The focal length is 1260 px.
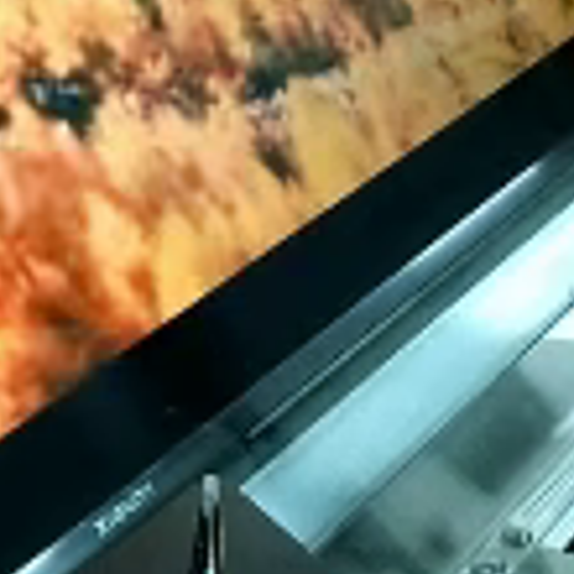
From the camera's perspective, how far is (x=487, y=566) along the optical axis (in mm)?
522

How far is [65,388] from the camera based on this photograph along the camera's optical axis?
17.70 inches

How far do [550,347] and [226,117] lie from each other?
200 millimetres

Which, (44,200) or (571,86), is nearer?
(44,200)

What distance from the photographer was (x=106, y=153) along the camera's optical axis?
18.46 inches

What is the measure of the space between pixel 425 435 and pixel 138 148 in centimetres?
17.5

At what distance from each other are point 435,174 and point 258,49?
0.386ft

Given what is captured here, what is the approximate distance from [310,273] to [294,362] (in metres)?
0.041

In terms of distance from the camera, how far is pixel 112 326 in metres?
0.464

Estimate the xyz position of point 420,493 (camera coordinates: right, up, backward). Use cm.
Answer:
(5.6, -8.7, -53.2)

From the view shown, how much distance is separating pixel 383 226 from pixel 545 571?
0.169 metres

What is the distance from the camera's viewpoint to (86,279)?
0.460 m

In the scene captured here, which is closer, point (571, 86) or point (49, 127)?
point (49, 127)

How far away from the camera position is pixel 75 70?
46.9 cm

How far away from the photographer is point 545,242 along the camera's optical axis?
0.610 metres

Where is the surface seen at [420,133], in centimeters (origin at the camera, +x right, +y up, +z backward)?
(6.1, 7.1, -58.6)

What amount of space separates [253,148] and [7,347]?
14.1 centimetres

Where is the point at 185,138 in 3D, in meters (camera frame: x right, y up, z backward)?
(-0.040, 0.058, -0.491)

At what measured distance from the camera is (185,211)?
1.617ft

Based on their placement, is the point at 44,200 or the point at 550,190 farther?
the point at 550,190

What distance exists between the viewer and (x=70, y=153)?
1.517 ft
